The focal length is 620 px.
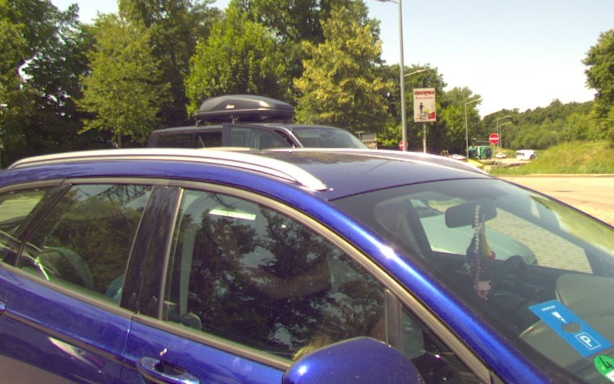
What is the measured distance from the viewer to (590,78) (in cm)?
4926

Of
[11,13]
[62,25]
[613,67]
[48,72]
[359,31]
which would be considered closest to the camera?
[359,31]

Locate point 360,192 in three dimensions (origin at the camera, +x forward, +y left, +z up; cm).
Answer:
(254, -22, 0)

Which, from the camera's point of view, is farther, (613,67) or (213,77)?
(613,67)

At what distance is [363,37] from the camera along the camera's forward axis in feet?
79.1

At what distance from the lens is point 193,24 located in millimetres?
53438

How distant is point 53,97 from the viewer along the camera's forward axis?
4138 cm

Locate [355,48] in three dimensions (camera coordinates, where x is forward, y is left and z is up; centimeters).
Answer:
(2380, -191, 543)

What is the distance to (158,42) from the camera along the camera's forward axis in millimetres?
45509

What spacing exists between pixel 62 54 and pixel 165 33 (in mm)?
10413

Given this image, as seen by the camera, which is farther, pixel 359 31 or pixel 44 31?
pixel 44 31

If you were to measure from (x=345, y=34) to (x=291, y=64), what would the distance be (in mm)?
44190

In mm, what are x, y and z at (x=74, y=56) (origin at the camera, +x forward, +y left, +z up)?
(38832, 14787, 8357)

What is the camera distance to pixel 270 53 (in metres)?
36.3

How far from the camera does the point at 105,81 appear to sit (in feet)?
100

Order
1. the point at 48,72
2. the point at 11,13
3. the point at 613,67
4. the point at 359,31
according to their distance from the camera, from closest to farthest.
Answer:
1. the point at 359,31
2. the point at 11,13
3. the point at 48,72
4. the point at 613,67

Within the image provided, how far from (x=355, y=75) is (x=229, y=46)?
1294 centimetres

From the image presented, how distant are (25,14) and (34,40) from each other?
4.88 feet

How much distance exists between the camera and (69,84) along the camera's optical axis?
3639cm

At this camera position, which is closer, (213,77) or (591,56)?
(213,77)

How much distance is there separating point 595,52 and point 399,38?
29339 mm

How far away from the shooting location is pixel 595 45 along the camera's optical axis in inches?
1924

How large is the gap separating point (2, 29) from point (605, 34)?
43956mm
